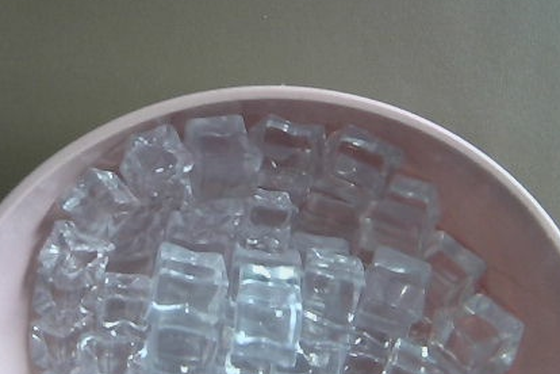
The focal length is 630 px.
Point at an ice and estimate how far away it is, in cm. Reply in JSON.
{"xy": [474, 335], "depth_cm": 22.2}
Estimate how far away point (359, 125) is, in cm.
20.2
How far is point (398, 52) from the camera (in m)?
0.26
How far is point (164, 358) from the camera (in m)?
0.23
